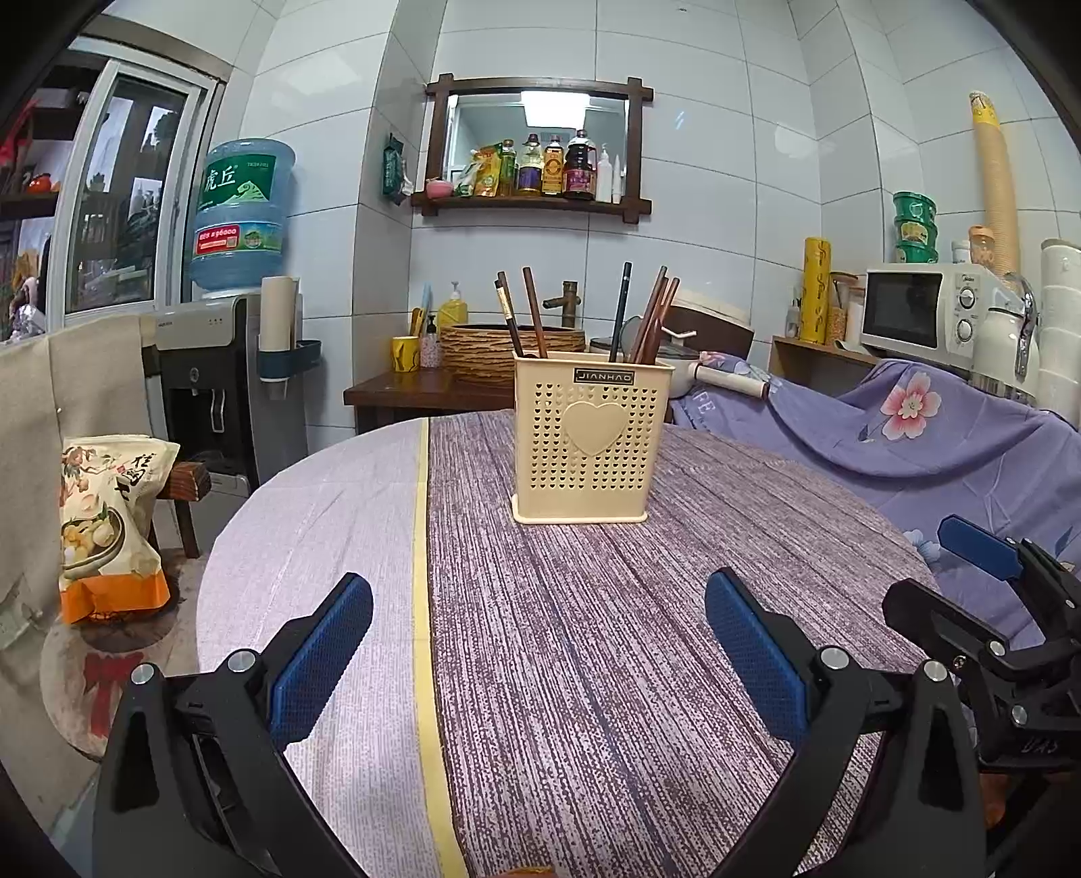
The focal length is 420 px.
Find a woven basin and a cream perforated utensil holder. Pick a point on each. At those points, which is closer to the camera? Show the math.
Woven basin: pixel (478, 352), depth ≈ 93.5 cm
Cream perforated utensil holder: pixel (587, 416), depth ≈ 35.5 cm
Compare the depths: 35.5 < 93.5
Closer: cream perforated utensil holder
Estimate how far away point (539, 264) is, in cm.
124.7
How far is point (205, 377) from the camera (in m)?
0.705
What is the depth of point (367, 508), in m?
0.388
